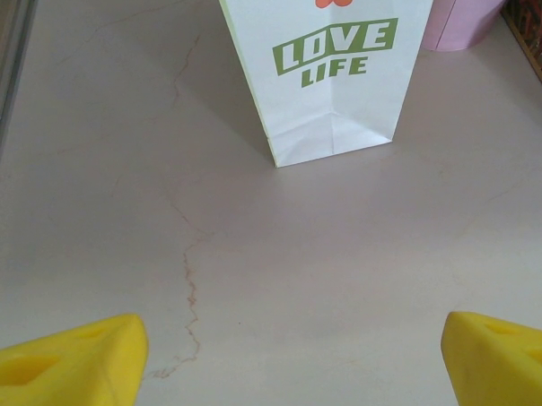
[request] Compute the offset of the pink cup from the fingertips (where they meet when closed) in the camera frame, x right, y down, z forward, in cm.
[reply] (15.8, -20.4, 21.9)
